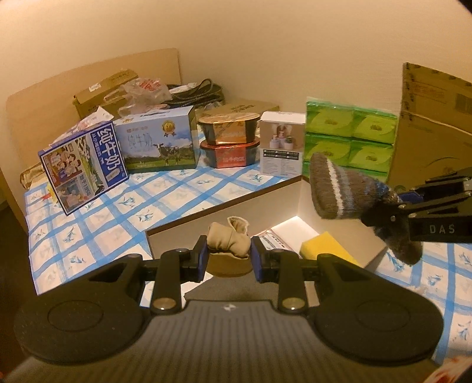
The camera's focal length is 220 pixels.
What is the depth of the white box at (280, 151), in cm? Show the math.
True size ≈ 19.9 cm
Endpoints: (279, 176), (282, 112)
Apparent size = sqrt((282 - 279)^2 + (176 - 112)^2) = 64 px
Distance from the camera = focal length * true size / apparent size = 220 * 19.9 / 64 = 68.4 cm
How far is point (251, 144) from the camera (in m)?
0.71
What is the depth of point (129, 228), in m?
0.52
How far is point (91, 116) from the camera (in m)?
0.76
